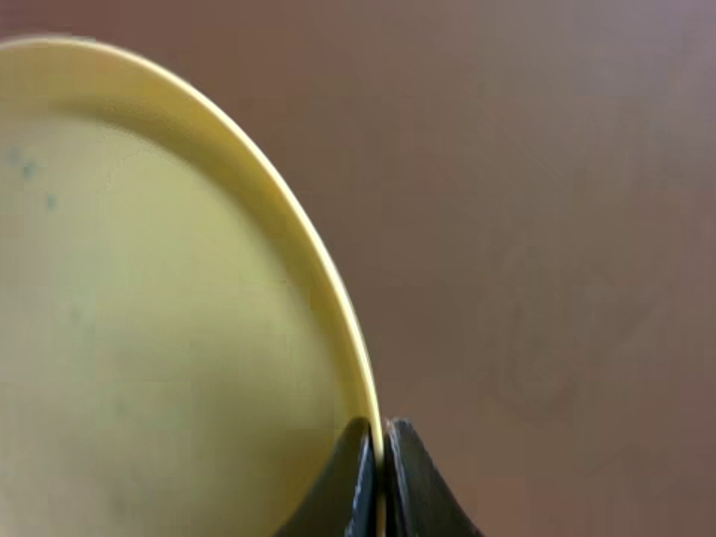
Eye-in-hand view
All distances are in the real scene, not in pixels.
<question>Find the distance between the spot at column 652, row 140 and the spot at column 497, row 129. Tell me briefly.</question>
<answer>Around 13.6 centimeters, point to point.</answer>
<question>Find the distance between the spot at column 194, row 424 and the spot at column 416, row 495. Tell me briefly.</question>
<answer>Around 9.2 centimeters, point to point.</answer>
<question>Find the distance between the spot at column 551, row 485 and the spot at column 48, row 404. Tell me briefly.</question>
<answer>Around 54.5 centimeters, point to point.</answer>
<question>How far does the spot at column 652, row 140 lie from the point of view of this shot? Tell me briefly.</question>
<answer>Close to 41.6 centimeters.</answer>
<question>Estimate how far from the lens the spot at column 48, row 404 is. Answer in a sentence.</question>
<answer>Its depth is about 15.4 centimeters.</answer>
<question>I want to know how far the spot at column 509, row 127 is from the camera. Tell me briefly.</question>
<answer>Looks like 44.4 centimeters.</answer>
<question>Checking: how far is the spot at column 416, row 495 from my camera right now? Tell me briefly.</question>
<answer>6.3 centimeters, roughly.</answer>
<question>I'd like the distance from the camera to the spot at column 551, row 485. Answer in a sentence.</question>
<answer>The spot at column 551, row 485 sits about 54.5 centimeters away.</answer>
